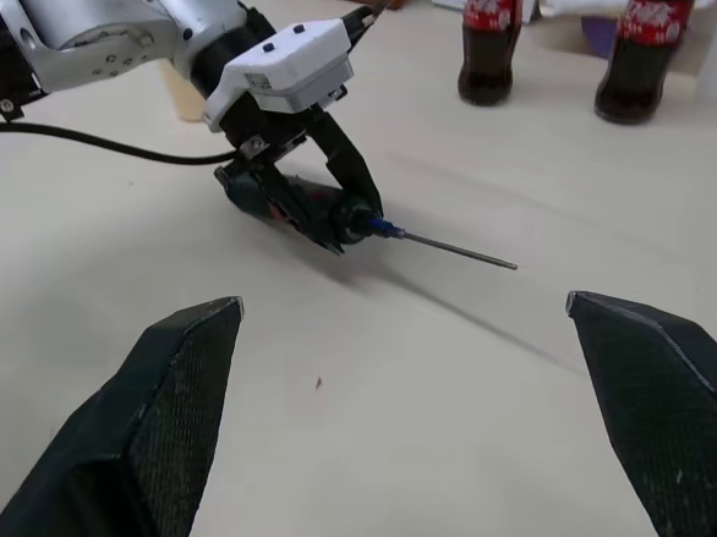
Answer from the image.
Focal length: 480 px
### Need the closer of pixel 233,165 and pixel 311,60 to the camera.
Pixel 311,60.

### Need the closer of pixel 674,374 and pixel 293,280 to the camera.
Pixel 674,374.

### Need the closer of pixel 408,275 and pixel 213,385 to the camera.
Pixel 213,385.

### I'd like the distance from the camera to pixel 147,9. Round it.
25 centimeters.

